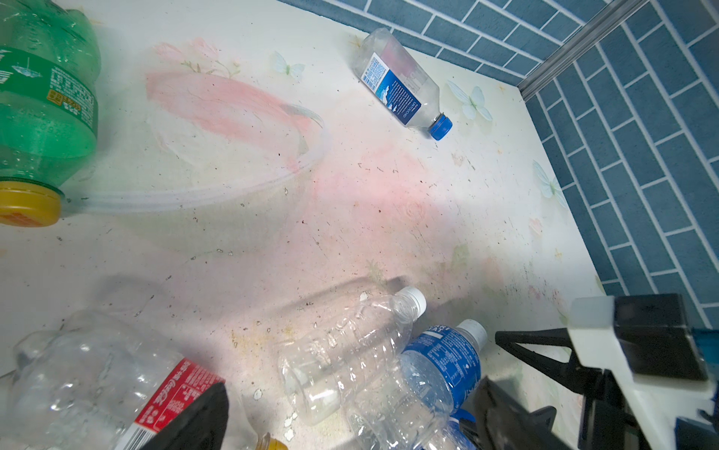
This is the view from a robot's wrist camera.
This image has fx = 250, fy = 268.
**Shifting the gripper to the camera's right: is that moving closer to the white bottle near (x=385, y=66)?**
yes

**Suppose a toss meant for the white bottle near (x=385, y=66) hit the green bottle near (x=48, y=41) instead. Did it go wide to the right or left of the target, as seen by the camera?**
left

